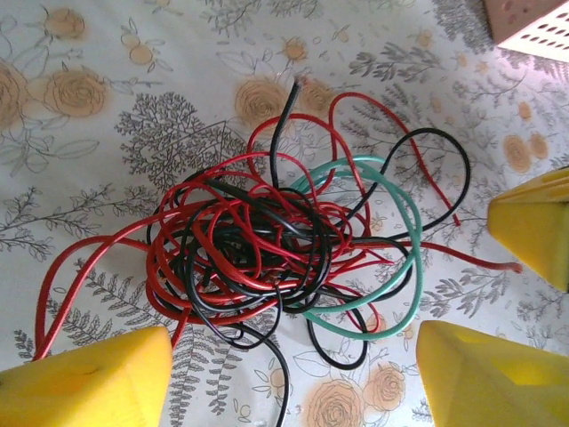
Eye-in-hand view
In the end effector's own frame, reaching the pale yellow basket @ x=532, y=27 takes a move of 22.6 cm right, 8.9 cm up and 29.7 cm forward.
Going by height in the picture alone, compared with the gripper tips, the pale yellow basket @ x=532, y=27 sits higher.
